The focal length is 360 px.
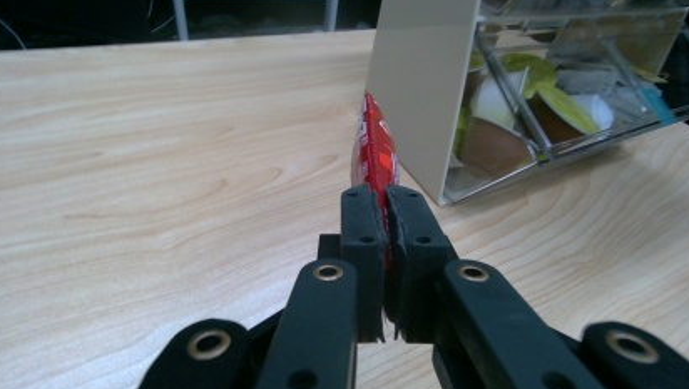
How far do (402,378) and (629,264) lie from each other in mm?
203

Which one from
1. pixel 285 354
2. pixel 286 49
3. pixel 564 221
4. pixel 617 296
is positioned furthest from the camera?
pixel 286 49

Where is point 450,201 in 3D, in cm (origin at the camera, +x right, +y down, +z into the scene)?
(8.2, 0.5, 28.0)

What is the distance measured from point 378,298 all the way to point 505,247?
211mm

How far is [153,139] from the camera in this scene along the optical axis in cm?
28.4

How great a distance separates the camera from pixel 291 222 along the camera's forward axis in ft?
0.81

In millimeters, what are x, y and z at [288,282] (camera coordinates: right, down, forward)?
(-33, 53, 215)

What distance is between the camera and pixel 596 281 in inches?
9.91

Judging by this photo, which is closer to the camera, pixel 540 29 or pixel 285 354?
pixel 285 354

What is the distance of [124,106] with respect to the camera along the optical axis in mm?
308

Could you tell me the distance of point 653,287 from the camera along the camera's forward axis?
25.5 centimetres

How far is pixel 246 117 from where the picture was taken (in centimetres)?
32.3

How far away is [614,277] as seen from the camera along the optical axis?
0.26m

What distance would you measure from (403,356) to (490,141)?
14.6cm

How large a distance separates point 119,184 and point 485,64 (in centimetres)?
25.2

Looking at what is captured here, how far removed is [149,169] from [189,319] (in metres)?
0.12

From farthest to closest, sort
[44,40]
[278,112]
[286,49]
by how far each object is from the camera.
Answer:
[44,40] > [286,49] > [278,112]

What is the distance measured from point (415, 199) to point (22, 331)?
0.661 ft

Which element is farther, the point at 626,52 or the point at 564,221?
the point at 626,52

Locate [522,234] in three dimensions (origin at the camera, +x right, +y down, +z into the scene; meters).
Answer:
(0.134, 0.030, 0.273)

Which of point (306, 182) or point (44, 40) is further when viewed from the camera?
point (44, 40)

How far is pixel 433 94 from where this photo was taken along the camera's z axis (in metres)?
0.25

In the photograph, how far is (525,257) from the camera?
10.10 inches
